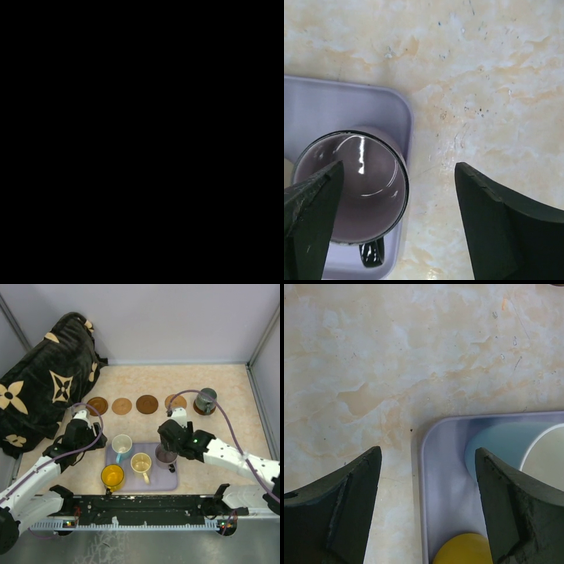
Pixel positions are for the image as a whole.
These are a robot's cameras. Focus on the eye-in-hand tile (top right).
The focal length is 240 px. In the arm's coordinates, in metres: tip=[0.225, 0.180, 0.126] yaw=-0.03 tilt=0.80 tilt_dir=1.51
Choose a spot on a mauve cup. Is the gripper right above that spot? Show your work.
Mauve cup: at (356, 188)
Spot straight below the gripper: (397, 145)
Gap right in the picture ≈ -0.046 m
Gap up in the picture ≈ -0.047 m
Picture right, in the arm's axes = (cos(yaw), sin(yaw)) = (cos(-0.03), sin(-0.03)) = (1.000, -0.030)
Picture up, in the arm's axes = (-sin(yaw), cos(yaw)) = (0.030, 1.000)
Move = gap right · picture right + gap up · picture up = -0.046 · (1.000, -0.030) + (-0.047) · (0.030, 1.000) = (-0.047, -0.046) m
Target = tip + move = (0.225, 0.180) + (-0.047, -0.046) = (0.178, 0.134) m
Distance to move = √((-0.047)² + (-0.046)²) = 0.066 m
Lined up (within 0.02 m)? 0.066 ≥ 0.02, so no
